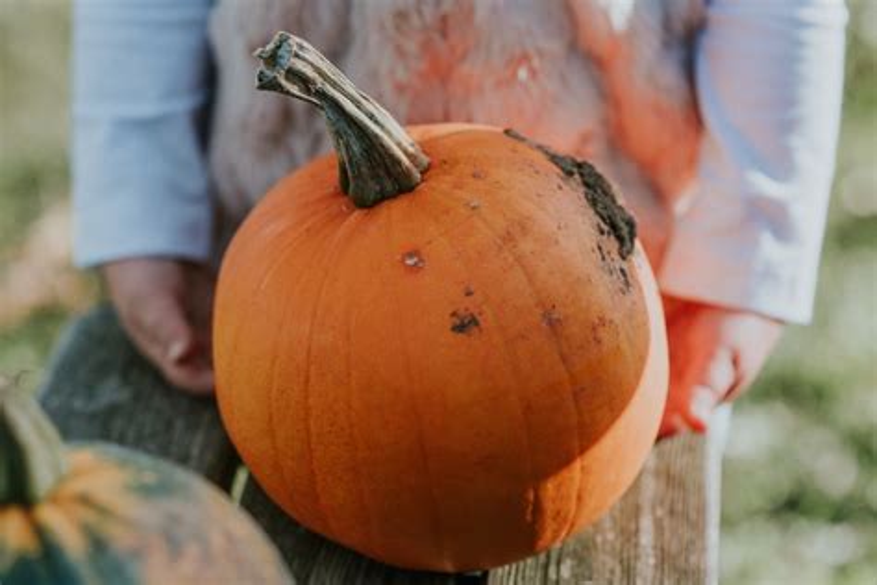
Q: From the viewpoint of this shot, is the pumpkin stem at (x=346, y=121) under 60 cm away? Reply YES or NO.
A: NO.
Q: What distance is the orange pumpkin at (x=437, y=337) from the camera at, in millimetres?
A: ~848 mm.
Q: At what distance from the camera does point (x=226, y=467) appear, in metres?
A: ~1.037 m.
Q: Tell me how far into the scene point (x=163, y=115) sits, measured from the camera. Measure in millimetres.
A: ~1111 mm.
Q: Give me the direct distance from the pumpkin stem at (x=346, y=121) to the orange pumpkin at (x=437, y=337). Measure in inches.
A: ~4.1 in.
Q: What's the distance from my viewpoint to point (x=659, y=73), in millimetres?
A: ~990 mm.
